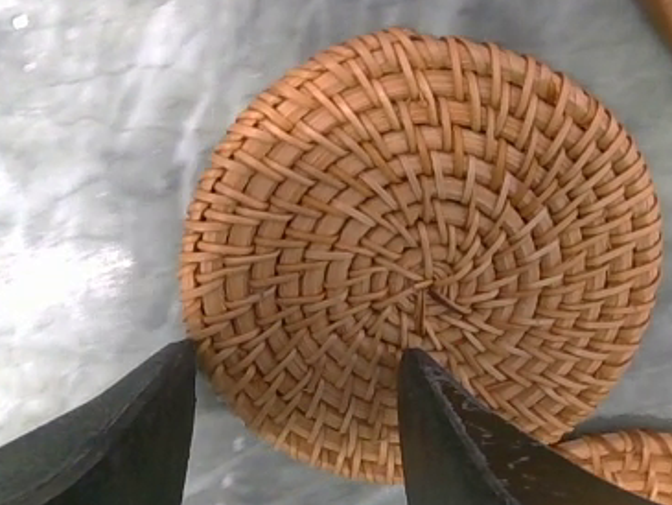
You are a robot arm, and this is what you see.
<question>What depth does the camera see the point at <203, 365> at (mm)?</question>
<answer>147 mm or so.</answer>
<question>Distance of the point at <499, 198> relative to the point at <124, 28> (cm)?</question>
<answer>The distance is about 7.7 cm.</answer>
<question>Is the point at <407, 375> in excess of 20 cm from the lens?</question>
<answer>No.</answer>
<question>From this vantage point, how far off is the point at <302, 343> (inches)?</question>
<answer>The depth is 5.8 in.</answer>
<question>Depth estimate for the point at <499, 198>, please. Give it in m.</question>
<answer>It's about 0.140 m away.</answer>
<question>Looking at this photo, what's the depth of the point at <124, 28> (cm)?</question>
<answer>Around 13.1 cm.</answer>
